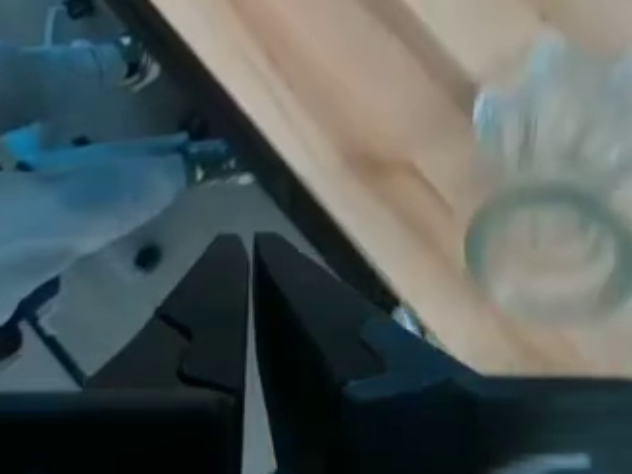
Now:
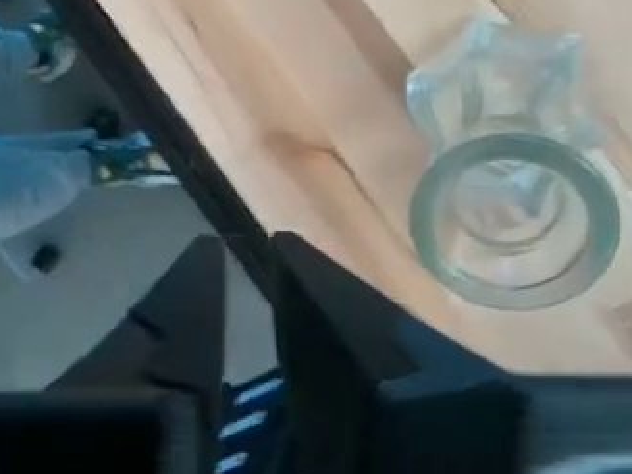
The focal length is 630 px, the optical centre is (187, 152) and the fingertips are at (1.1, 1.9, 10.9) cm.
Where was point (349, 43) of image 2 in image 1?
[419, 71]
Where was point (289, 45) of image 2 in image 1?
[364, 75]
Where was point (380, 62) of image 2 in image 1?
[450, 87]
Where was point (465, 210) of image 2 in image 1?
[517, 238]
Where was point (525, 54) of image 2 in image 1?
[581, 83]
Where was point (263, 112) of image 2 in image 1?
[343, 137]
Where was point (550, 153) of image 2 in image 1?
[580, 196]
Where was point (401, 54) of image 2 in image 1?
[470, 79]
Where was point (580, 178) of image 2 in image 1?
[606, 217]
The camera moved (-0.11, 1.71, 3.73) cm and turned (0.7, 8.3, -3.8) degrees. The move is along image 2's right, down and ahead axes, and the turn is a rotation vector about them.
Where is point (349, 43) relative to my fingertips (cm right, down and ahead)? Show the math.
In image 1: (419, 71)
Lens distortion: small
Corrected for the turn = (419, 71) rotated by (-0.7, -8.3, 3.8) degrees = (324, 94)
Parallax in y = 94 - 43 = 51 px
Pixels from centre = 94 - 152 = -58 px
Depth = (focal length * move down - pixels from centre * move ahead) / parallax = (630 * 1.71 - (-58) * 3.73) / 51 = (1077.3 - (-216.34)) / 51 = 1293.64 / 51 = 25.4 cm
Right of the camera = (x - centre x) * depth / focal length = (349 - 187) * 25.4 / 630 = 6.5 cm
Down from the camera = (y - centre y) * depth / focal length = (43 - 152) * 25.4 / 630 = -4.4 cm
From the fingertips = (right, down, depth) - fingertips = (6.5, -4.4, 25.4) - (1.1, 1.9, 10.9) = (5.4, -6.3, 14.5) cm
If I closed now, would that point be between the fingertips? no
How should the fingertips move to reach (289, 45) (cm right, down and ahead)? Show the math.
In image 1: (364, 75)
Lens distortion: small
Corrected for the turn = (364, 75) rotated by (-0.7, -8.3, 3.8) degrees = (273, 94)
Parallax in y = 94 - 45 = 49 px
Pixels from centre = 94 - 152 = -58 px
Depth = (focal length * move down - pixels from centre * move ahead) / parallax = (630 * 1.71 - (-58) * 3.73) / 49 = (1077.3 - (-216.34)) / 49 = 1293.64 / 49 = 26.4 cm
Right of the camera = (x - centre x) * depth / focal length = (289 - 187) * 26.4 / 630 = 4.3 cm
Down from the camera = (y - centre y) * depth / focal length = (45 - 152) * 26.4 / 630 = -4.5 cm
From the fingertips = (right, down, depth) - fingertips = (4.3, -4.5, 26.4) - (1.1, 1.9, 10.9) = (3.2, -6.4, 15.5) cm
If I closed now, would that point be between the fingertips? no
